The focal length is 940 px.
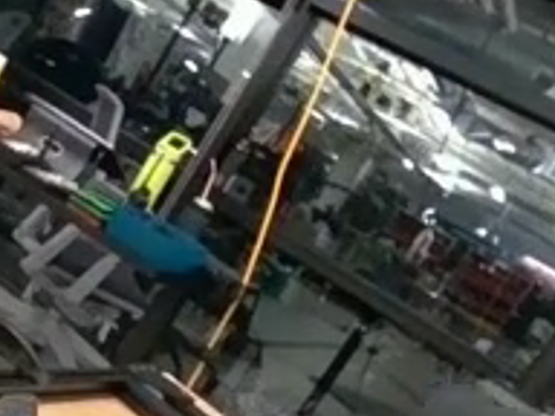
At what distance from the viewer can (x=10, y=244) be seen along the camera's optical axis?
345.7 centimetres

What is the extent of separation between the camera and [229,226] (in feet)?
10.494

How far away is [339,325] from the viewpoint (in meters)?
3.800

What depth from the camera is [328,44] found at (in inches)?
140.70

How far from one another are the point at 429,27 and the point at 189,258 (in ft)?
5.326

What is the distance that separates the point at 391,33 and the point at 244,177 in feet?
2.339

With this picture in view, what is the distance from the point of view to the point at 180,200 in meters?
2.607

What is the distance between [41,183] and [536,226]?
197.5cm

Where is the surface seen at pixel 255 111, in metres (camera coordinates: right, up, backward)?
(-0.093, 0.343, -3.449)

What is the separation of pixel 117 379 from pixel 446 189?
2.861 m

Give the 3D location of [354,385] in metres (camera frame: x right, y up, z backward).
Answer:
(0.281, -0.702, -3.830)

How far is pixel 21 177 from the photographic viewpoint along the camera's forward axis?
222.0 cm

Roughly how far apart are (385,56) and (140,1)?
919 millimetres

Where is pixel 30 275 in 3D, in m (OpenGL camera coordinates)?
(-0.868, -0.237, -3.216)

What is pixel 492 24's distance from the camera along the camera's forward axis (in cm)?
348.0

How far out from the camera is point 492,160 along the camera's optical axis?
3582mm

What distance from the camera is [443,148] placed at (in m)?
3.597

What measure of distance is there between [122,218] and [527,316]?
1860 millimetres
